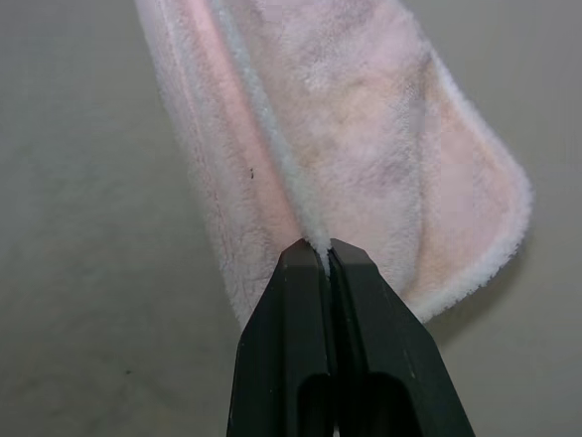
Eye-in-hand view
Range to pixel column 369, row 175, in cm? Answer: 12.8 centimeters
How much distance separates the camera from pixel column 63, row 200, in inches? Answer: 6.5 inches
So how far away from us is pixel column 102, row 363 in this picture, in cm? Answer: 14.6 centimeters
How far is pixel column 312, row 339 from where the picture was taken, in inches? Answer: 2.5 inches
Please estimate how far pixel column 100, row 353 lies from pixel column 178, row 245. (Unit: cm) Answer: 5.0 centimeters
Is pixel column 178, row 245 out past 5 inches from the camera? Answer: Yes
